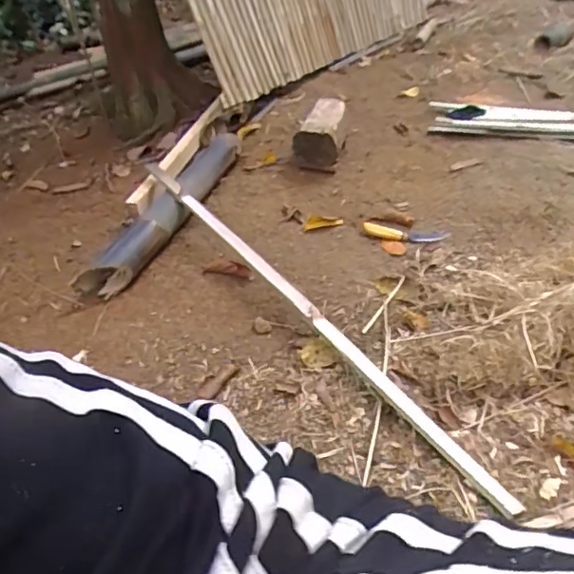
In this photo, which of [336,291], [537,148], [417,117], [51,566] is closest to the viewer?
[51,566]

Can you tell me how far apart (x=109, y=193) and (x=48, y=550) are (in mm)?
1553

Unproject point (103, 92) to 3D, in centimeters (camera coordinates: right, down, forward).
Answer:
(-88.8, -93.8, 256.6)

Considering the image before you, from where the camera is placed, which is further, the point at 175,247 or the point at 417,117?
the point at 417,117

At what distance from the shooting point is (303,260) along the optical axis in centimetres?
121.4

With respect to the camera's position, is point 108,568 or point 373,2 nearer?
point 108,568

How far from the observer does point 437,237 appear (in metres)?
1.26

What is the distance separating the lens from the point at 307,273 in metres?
1.16

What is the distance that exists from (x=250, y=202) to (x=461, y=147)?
2.246 ft

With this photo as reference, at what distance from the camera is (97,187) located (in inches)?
63.83

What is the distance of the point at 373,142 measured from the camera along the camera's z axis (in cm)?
168.9

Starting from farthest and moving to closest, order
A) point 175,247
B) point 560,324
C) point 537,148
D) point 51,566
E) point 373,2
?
point 373,2, point 537,148, point 175,247, point 560,324, point 51,566

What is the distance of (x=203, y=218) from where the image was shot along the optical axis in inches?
50.84

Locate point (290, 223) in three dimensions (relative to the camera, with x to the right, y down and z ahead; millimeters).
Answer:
(8, -159, 1336)

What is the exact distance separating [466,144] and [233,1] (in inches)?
42.90

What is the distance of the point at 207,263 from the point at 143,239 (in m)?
0.16

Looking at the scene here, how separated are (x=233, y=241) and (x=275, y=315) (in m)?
0.24

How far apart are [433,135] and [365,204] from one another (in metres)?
0.50

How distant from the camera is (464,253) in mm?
1180

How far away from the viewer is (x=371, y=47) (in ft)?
8.48

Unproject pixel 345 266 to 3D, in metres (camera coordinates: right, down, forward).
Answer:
(0.130, -0.045, 1.178)

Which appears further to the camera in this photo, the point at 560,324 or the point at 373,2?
the point at 373,2

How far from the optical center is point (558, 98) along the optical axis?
191.2cm
